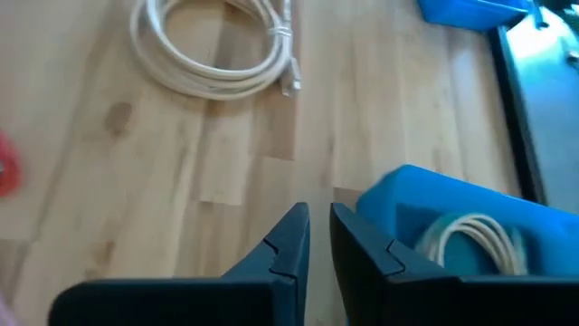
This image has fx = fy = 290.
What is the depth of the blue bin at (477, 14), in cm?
43.5
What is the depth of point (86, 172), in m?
0.22
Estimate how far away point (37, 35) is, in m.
0.23
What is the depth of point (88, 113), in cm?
23.1
